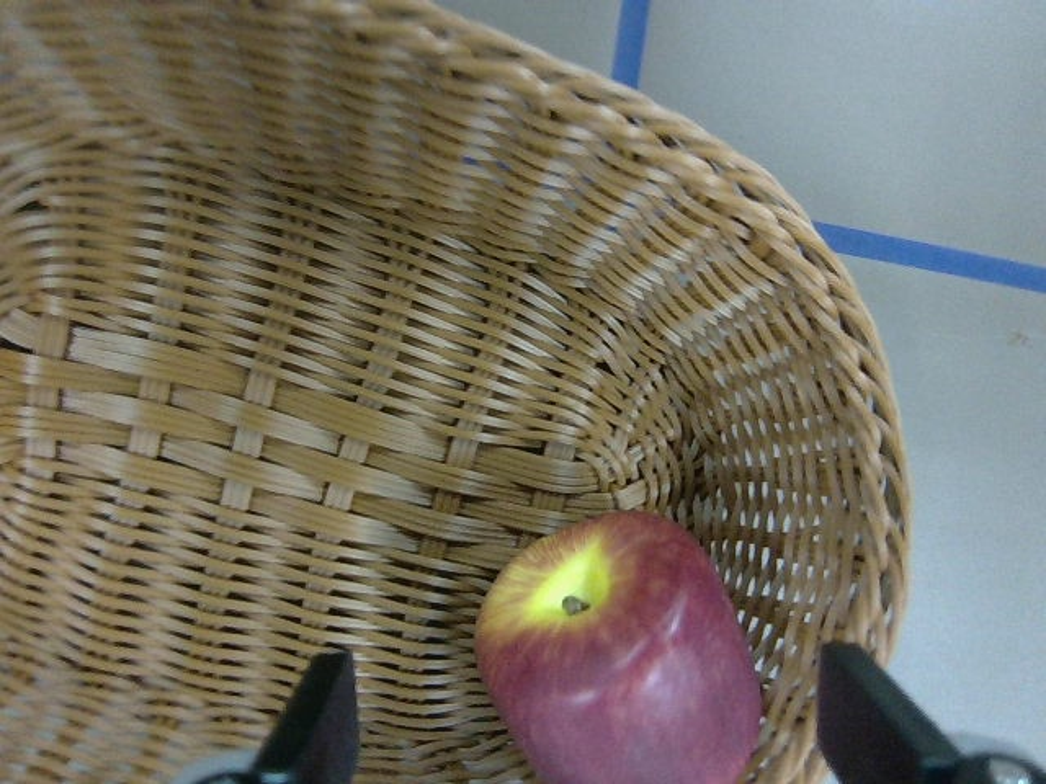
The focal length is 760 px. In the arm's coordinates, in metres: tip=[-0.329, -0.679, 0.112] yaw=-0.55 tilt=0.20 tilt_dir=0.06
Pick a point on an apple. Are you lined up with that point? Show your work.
Apple: at (615, 657)
Spot straight below the gripper: (528, 584)
Error right in the image ≈ 0.019 m
Error up in the image ≈ -0.014 m
Image right, in the arm's axes = (cos(yaw), sin(yaw)) = (cos(-0.55), sin(-0.55)) = (0.853, -0.523)
Image up, in the arm's axes = (-sin(yaw), cos(yaw)) = (0.523, 0.853)
Move = error right × image right + error up × image up = 0.019 × (0.853, -0.523) + (-0.014) × (0.523, 0.853) = (0.009, -0.022) m
Goal = tip + move = (-0.329, -0.679) + (0.009, -0.022) = (-0.320, -0.701) m
Distance to move = √(0.009² + (-0.022)²) = 0.024 m
Lined up (within 0.02 m)? 0.024 ≥ 0.02, so no
